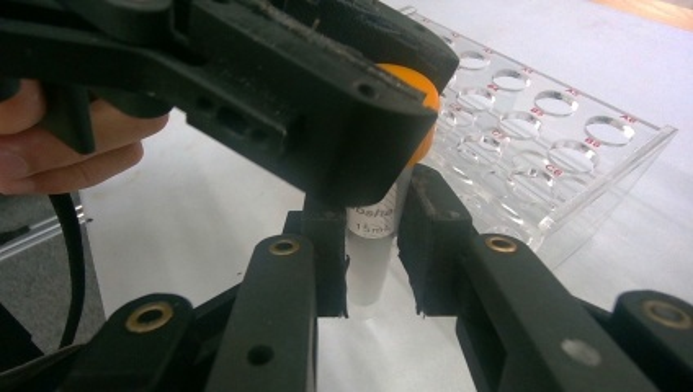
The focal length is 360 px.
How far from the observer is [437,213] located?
3.05 inches

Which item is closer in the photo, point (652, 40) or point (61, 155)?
point (61, 155)

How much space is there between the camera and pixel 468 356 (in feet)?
0.25

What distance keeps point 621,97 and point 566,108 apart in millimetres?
164

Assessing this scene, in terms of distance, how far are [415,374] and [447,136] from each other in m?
0.10

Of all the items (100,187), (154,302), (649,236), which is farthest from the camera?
(100,187)

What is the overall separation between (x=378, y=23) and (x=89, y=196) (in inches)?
9.50

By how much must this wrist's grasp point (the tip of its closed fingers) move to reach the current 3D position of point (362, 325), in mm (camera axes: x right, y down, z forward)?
(-1, 55, 56)

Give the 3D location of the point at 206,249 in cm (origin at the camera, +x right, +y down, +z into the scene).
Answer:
(-8.0, 3.0, 20.3)

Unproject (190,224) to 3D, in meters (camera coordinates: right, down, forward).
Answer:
(-0.094, 0.017, 0.214)

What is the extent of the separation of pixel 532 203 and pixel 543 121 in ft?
0.16

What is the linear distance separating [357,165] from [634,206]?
0.22m

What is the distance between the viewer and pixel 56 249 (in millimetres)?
1012

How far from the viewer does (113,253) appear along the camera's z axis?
0.20 m

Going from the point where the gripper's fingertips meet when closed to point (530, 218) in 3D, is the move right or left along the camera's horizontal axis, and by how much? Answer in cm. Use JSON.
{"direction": "right", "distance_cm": 5.2}

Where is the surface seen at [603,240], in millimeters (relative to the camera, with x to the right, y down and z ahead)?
(138, 24, 188)

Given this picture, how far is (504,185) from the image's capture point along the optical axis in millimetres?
127

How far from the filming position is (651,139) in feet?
0.45

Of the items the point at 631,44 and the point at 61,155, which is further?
the point at 631,44

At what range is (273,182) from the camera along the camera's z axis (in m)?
0.23

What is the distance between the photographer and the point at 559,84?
0.535 feet

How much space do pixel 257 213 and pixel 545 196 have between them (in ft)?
0.51

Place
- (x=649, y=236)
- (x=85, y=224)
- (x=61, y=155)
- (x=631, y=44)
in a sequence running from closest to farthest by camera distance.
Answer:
(x=61, y=155) < (x=649, y=236) < (x=85, y=224) < (x=631, y=44)

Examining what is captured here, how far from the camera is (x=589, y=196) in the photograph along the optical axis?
0.394ft

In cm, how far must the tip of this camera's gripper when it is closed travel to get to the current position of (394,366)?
8.2

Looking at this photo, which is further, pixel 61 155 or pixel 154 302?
pixel 61 155

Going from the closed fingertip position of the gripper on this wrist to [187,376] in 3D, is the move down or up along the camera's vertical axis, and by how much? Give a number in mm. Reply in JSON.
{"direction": "down", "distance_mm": 22}
